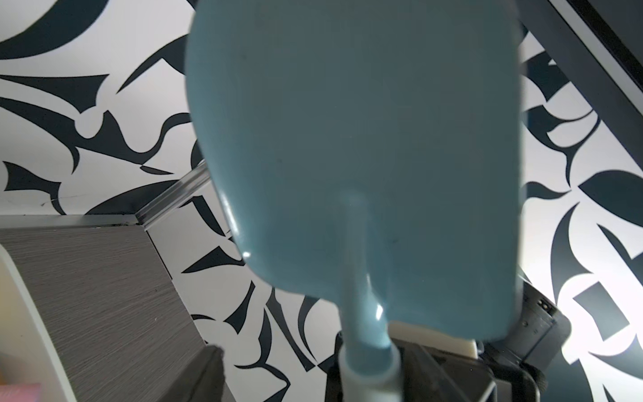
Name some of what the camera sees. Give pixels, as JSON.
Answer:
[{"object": "blade", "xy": [355, 119]}]

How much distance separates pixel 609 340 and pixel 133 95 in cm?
93.8

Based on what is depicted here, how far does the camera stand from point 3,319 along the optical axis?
11.08 inches

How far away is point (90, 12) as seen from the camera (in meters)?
0.274

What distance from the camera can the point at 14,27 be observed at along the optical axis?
247 millimetres

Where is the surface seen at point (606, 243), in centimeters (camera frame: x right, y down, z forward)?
(56.6, 7.9, 63.2)

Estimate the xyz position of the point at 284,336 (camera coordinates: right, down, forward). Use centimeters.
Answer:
(-8.5, 28.7, 68.3)

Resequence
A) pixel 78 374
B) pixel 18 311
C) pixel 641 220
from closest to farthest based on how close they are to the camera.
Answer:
pixel 18 311
pixel 78 374
pixel 641 220

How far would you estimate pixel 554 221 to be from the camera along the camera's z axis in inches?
25.26

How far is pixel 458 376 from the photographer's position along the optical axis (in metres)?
0.131

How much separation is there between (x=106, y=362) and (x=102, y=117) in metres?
0.323

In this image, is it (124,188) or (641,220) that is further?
(641,220)

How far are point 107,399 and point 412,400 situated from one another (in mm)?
475

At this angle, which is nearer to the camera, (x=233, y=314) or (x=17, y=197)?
(x=17, y=197)

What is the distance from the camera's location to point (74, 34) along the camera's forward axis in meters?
0.283

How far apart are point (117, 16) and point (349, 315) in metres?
0.370

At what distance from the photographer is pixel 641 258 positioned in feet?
2.052

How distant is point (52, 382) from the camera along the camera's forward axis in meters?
0.276
